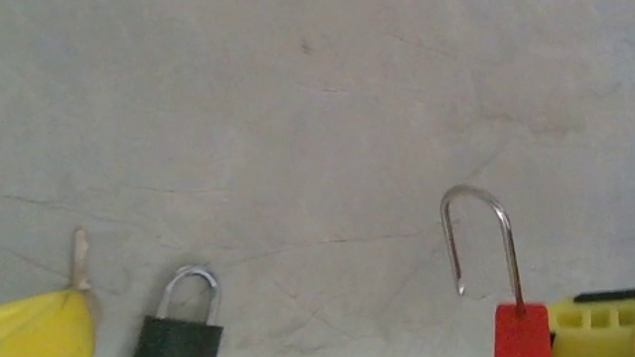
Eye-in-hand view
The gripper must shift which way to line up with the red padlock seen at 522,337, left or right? right
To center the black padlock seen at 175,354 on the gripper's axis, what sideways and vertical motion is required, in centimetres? 7.2 left; 10.4 down
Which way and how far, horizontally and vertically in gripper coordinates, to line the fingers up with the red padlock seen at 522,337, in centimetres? 6.4 right; 9.6 down
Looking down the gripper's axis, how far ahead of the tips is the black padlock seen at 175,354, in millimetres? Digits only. 80
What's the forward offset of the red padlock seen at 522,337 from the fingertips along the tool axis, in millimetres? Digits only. 82
